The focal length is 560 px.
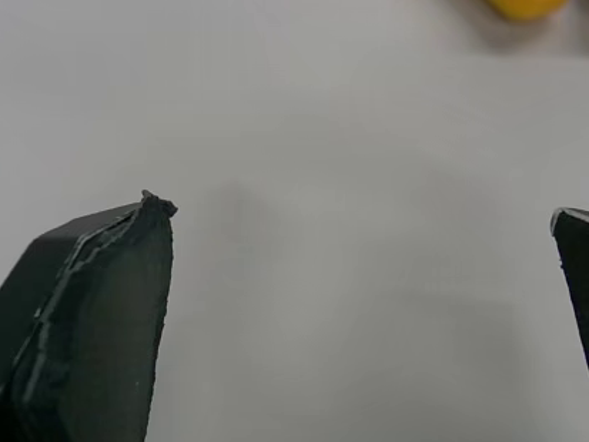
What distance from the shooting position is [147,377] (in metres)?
0.083

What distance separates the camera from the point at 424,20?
15.7 cm

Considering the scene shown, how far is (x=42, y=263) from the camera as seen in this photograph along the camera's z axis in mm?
68

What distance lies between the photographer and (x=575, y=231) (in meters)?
0.089

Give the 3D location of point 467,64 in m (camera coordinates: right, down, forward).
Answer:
(0.046, -0.041, 0.148)

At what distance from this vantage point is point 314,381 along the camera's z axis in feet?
0.366

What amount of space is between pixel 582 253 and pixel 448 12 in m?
0.094

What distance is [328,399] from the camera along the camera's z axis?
0.109m

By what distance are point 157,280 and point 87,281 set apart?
2.7 centimetres

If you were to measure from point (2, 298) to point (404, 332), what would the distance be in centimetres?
7.2

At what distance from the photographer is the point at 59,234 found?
0.074 m

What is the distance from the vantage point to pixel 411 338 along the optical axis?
0.108 meters

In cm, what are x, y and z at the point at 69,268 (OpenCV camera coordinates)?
(-2.6, 0.6, 6.6)

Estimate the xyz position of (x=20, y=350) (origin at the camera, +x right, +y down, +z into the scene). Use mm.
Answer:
(-27, 13, 57)

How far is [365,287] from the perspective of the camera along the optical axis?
0.387 feet
